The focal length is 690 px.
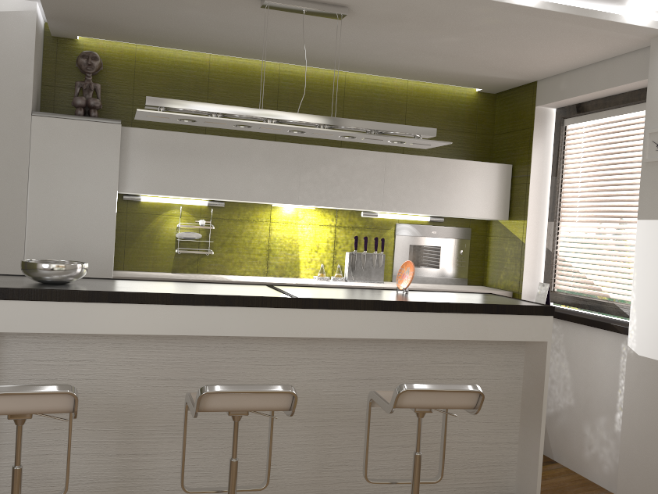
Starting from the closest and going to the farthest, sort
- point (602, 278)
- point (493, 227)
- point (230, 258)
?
point (602, 278) < point (230, 258) < point (493, 227)

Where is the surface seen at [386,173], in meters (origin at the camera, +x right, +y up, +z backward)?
(0.42, 0.54, -5.10)

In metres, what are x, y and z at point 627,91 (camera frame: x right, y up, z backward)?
(1.92, 1.00, -4.51)

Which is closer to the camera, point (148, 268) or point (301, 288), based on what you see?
point (301, 288)

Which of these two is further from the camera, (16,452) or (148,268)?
(148,268)

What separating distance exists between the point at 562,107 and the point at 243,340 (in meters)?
3.08

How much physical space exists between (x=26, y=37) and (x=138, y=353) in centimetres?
218

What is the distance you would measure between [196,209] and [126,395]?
6.33 ft

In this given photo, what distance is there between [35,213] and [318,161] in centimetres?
192

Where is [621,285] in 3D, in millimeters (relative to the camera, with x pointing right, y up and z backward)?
(1891, -250, -4529)

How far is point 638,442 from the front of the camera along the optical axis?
3.90 meters

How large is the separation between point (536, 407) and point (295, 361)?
4.59ft

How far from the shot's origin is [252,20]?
4046 millimetres

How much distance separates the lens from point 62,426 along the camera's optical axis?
328 cm

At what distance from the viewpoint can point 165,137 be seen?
4605mm

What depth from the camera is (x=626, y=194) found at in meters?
4.52

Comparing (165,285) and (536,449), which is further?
(536,449)

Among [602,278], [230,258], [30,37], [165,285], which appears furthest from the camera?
[230,258]

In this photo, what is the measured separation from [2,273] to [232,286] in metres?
1.54

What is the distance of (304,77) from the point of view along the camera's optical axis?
522cm

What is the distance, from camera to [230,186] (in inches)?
187

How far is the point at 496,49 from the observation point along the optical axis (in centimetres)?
437

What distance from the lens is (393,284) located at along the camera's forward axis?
206 inches
